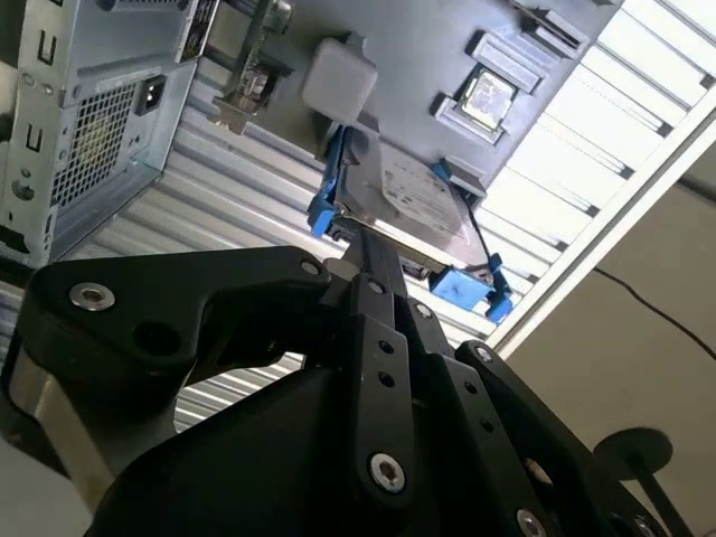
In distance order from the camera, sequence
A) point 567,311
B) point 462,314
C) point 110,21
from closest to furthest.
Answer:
1. point 110,21
2. point 462,314
3. point 567,311

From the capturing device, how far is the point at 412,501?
0.060 meters

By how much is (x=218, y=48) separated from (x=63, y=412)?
1.024 feet

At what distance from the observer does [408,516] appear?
6.0cm

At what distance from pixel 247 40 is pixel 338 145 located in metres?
0.104

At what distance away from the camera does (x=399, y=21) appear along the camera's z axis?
0.299 metres

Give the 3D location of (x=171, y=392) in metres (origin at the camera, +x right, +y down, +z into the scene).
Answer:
(-0.030, 0.020, 0.070)

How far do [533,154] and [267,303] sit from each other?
0.319 metres

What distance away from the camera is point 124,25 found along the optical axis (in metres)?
0.192

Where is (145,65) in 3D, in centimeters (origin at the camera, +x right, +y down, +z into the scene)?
(-11.2, -10.7, 23.2)

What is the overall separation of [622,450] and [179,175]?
2.094 m

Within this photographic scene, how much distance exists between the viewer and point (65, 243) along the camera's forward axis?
0.797 feet

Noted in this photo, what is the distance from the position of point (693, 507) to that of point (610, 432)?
74.9 centimetres

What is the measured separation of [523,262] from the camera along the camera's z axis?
408mm

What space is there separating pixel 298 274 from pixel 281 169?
0.276 meters

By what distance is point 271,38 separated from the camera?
30.6 centimetres

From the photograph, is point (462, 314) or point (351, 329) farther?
point (462, 314)

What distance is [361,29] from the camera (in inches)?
11.90

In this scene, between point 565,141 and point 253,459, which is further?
point 565,141

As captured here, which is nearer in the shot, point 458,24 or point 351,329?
point 351,329

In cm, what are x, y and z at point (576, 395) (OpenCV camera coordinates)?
(83.6, 48.7, 167.5)

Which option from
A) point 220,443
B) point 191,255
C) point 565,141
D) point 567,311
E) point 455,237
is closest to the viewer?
point 220,443

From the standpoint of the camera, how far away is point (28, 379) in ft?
0.233
